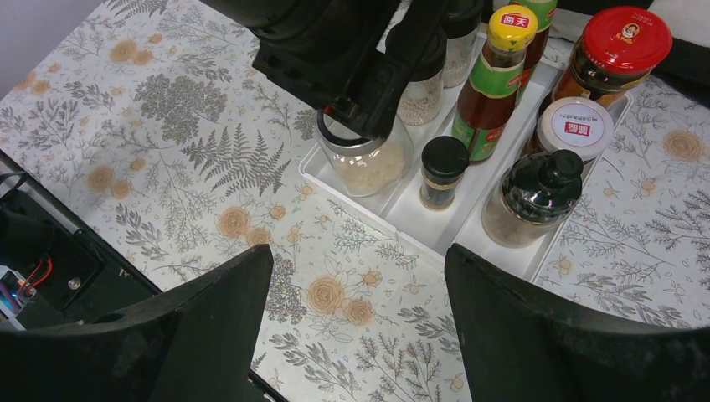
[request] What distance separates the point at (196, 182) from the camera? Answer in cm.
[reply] 47.0 cm, roughly.
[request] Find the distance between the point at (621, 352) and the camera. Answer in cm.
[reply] About 4.8 cm from the camera.
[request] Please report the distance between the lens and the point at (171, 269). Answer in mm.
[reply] Maybe 436 mm.
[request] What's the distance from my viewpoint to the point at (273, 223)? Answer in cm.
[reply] Maybe 43.7 cm.
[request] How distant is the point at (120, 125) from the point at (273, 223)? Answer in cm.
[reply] About 29.0 cm.
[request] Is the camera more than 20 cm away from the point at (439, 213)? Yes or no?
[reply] yes
